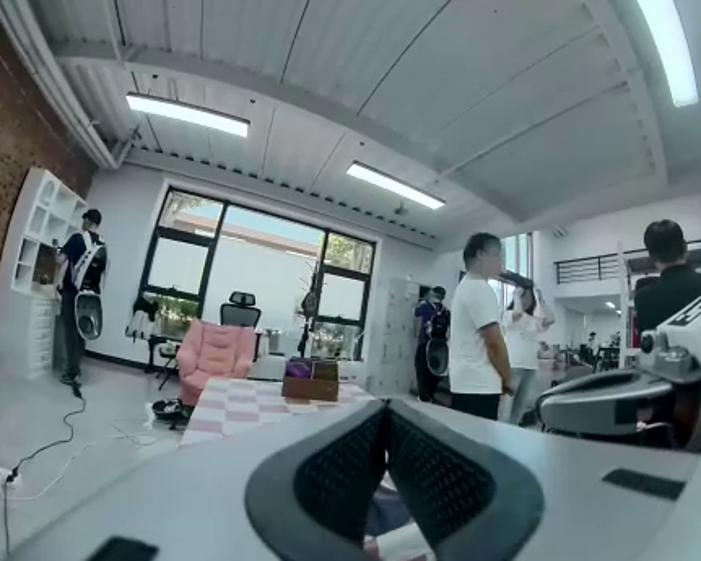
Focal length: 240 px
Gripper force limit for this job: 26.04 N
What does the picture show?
A wide-angle view from a gripper shows a bright room with several people standing, large windows, shelves and furniture.
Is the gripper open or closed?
Closed at the tips
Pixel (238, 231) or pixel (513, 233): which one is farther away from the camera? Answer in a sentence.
Between pixel (513, 233) and pixel (238, 231), the one that lies farther from the camera is pixel (238, 231).
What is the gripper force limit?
The gripper force limit is 26.04 N.
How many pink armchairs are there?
There is one pink armchair.
